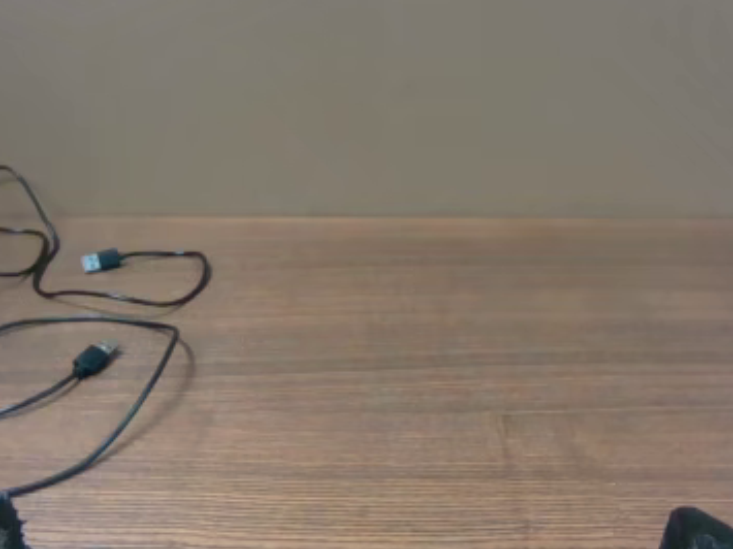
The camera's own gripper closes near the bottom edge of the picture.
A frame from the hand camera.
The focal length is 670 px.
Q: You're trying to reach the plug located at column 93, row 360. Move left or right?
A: Left.
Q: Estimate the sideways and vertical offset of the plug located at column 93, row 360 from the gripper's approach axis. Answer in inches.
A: Left by 6.4 in / down by 5.8 in.
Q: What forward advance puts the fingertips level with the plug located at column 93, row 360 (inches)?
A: ~11.4 in.
